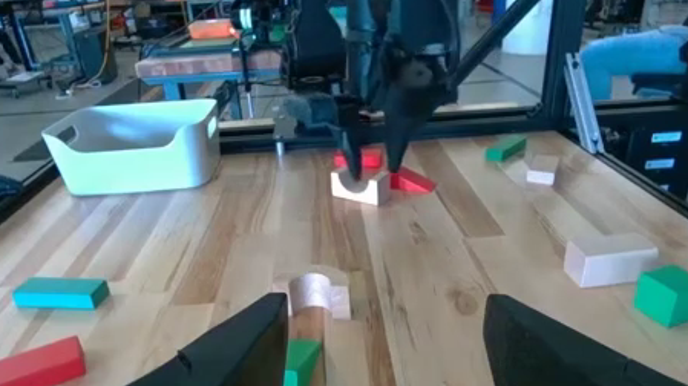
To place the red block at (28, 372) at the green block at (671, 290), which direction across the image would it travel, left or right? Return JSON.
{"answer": "right"}
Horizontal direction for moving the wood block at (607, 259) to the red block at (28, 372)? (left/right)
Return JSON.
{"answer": "left"}
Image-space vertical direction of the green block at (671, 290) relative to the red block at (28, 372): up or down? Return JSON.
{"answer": "up"}
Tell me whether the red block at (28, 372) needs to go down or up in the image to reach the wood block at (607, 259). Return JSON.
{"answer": "up"}
